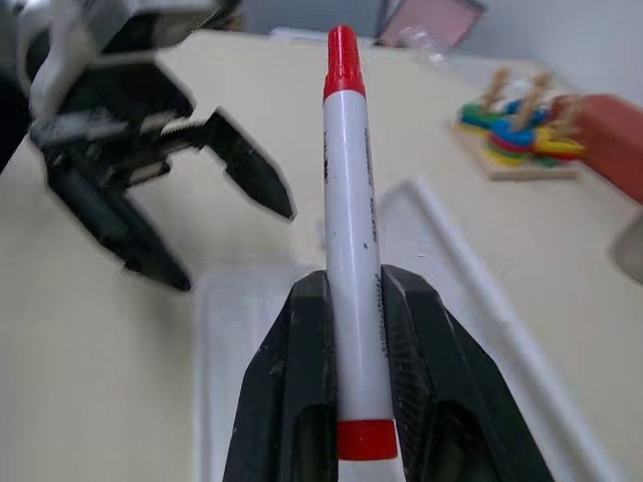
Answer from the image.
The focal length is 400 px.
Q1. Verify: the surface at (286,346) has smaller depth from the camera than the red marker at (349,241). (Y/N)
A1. Y.

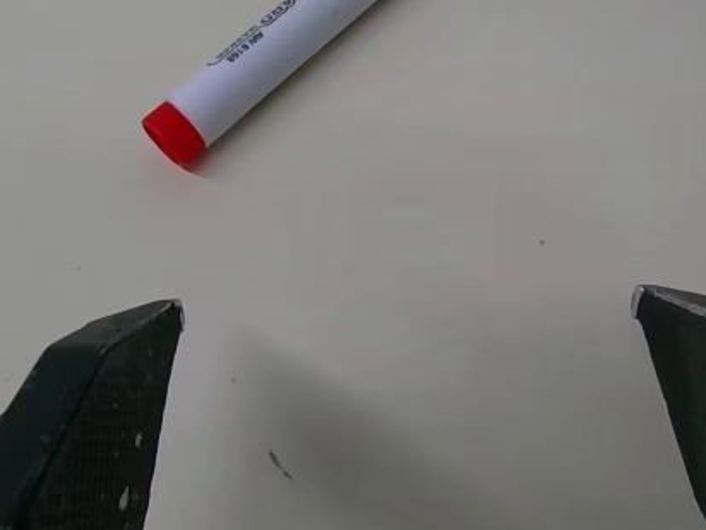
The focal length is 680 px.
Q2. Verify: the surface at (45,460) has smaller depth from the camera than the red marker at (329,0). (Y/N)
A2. Y.

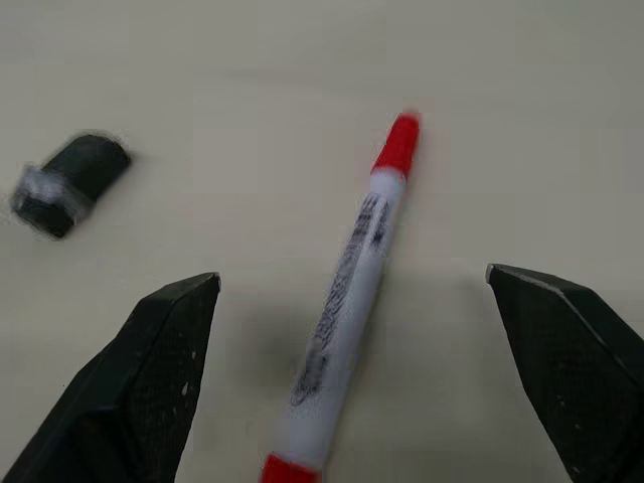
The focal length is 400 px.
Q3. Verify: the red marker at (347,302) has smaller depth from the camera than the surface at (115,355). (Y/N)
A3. N.

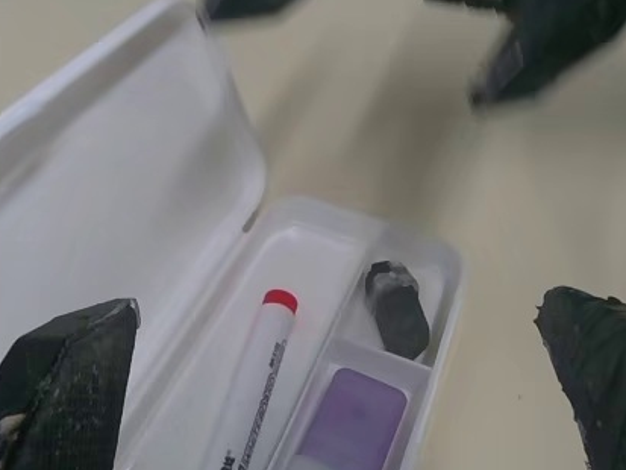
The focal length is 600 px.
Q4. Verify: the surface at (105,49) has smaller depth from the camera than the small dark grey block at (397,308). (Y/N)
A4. Y.

